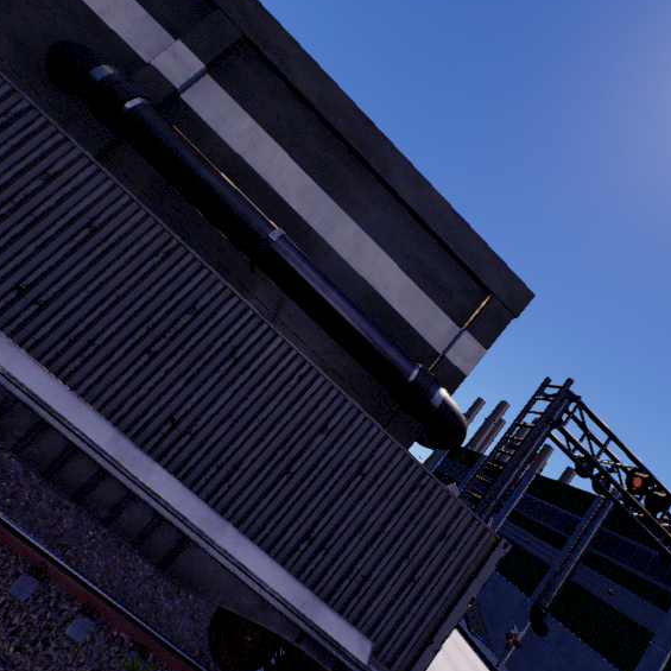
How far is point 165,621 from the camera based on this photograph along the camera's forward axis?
5.35 m

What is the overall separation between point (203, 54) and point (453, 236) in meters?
8.37

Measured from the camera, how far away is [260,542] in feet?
17.0

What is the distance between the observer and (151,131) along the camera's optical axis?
850cm

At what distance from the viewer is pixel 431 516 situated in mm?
5781

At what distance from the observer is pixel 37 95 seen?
9.44 meters

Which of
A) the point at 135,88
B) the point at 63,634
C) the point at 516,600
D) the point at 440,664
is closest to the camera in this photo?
the point at 63,634

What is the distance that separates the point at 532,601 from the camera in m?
28.9

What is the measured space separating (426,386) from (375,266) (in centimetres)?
381

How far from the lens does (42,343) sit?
15.9ft

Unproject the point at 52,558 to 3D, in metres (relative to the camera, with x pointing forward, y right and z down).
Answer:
(4.52, -3.43, 2.71)

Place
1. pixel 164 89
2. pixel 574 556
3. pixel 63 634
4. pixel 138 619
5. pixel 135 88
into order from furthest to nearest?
pixel 574 556 → pixel 164 89 → pixel 135 88 → pixel 138 619 → pixel 63 634

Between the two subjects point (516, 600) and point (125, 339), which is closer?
point (125, 339)

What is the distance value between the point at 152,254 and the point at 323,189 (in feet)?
22.2

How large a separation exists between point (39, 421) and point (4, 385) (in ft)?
1.86

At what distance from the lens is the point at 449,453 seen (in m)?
53.0

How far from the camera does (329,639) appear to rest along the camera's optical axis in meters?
5.04

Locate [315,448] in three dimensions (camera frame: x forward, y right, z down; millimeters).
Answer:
(5459, -293, 1638)

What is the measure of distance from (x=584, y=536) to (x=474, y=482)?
85.2ft

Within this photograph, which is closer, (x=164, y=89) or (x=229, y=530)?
(x=229, y=530)

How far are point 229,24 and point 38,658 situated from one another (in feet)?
44.1

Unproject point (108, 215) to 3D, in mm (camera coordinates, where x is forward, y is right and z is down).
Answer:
(5123, -3036, -1601)

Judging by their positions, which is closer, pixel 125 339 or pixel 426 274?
pixel 125 339
